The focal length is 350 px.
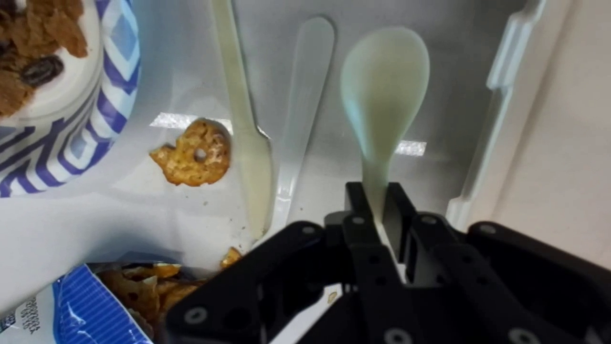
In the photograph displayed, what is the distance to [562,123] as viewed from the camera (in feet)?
0.605

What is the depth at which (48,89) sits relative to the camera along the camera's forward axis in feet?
0.564

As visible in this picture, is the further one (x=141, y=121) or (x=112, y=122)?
(x=141, y=121)

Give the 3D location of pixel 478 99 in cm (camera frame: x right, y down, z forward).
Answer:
(8.8, -3.8, 18.1)

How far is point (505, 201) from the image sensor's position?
0.204 metres

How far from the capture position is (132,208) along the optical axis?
0.665ft

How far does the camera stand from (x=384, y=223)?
166 mm

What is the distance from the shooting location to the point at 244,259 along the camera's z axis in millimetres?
104

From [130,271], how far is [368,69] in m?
0.177

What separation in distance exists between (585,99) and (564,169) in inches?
1.54

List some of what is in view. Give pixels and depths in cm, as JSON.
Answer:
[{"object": "bare spoon", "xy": [386, 76], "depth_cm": 15.0}]

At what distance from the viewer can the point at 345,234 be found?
0.120 meters

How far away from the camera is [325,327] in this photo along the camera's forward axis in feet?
0.271

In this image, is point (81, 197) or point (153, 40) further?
point (81, 197)

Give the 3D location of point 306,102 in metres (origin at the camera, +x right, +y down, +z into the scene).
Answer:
(-0.001, -0.036, 0.179)

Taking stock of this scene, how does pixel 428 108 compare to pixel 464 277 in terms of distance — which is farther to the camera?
pixel 428 108

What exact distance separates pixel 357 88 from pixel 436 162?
72 mm

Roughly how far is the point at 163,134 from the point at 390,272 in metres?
0.143
